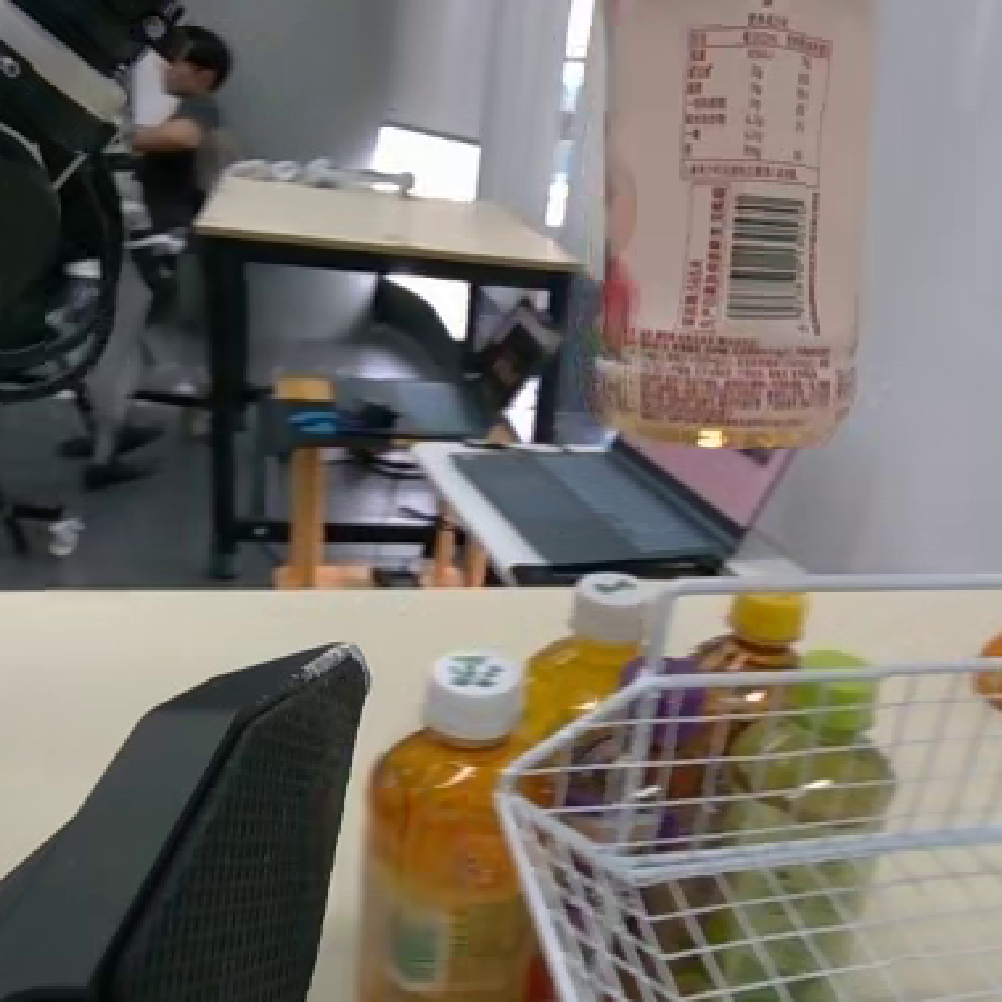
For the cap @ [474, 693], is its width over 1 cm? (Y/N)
Y.

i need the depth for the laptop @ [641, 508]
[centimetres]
That's 131.7 cm.

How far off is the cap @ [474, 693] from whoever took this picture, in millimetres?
The camera is 317 mm from the cap @ [474, 693].

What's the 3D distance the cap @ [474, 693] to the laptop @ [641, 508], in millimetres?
roughly 1010 mm

